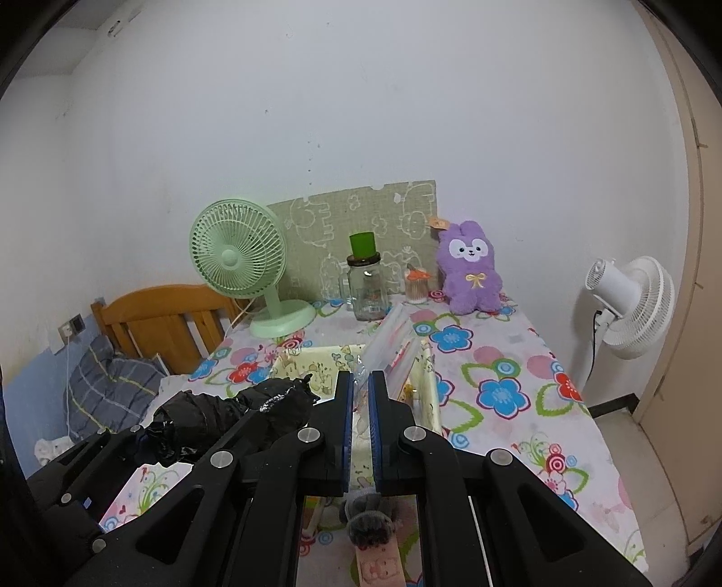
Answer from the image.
Of pixel <198, 334> and pixel <548, 309>, nearest the camera position is pixel <548, 309>.
The camera sees pixel <464, 323> at a depth of 54 centimeters.
From the lens, pixel <534, 242> is about 62 centimeters away.
The difference in camera distance, pixel <210, 378> minus pixel <516, 356>, is 9 centimeters.
The range from the camera to pixel <167, 236> is 72 centimeters.
The estimated distance from pixel <548, 309> to pixel <198, 334> is 116 centimeters.
